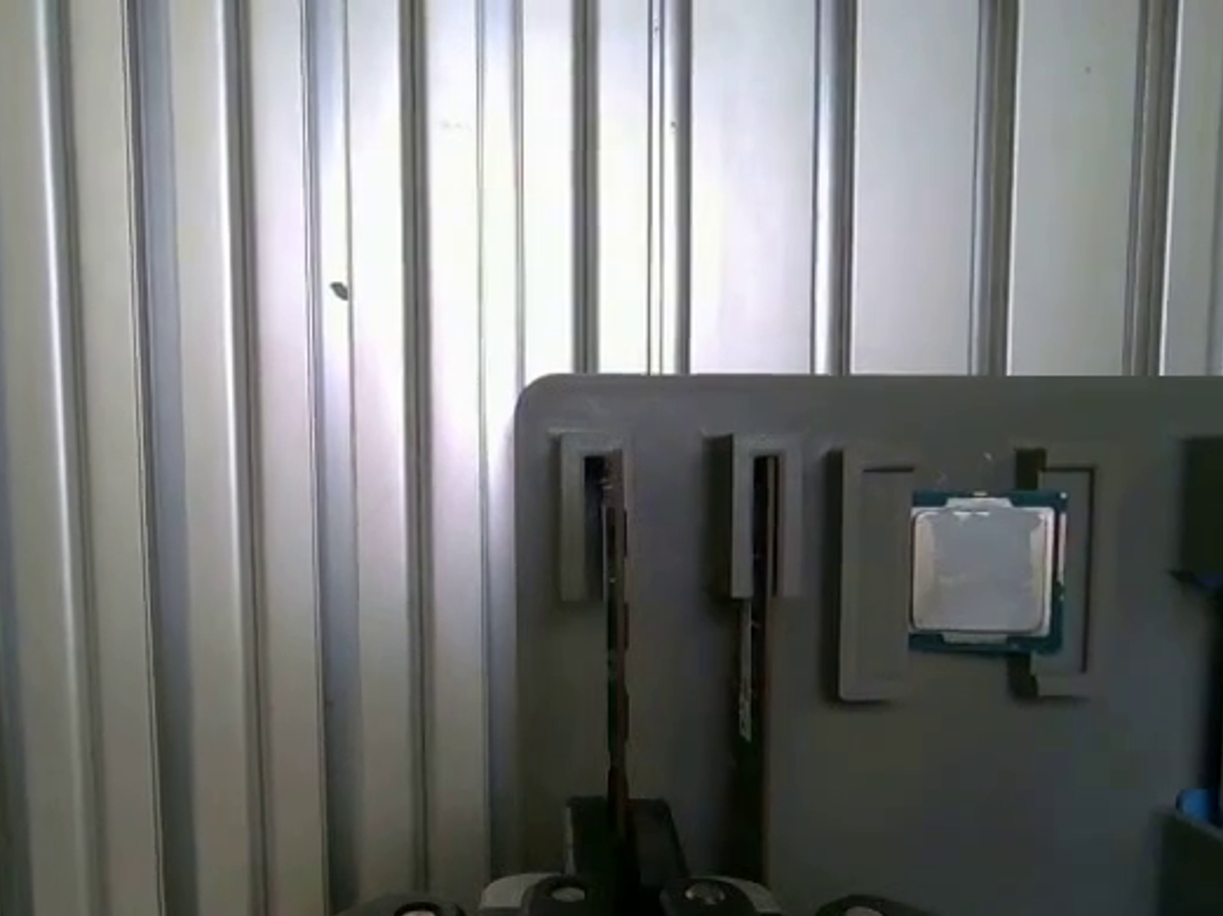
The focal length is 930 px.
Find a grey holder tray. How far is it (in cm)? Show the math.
Location: (994, 792)
Edge pixels: (519, 657), (1210, 698)
Size in the image = sqrt((1210 - 519)^2 + (698 - 657)^2) = 692 px
True size: about 17.0 cm
Depth = focal length * true size / size in the image = 930 * 17.0 / 692 = 22.8 cm
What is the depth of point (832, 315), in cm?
21.9
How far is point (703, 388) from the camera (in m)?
0.21
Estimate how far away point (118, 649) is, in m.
0.22
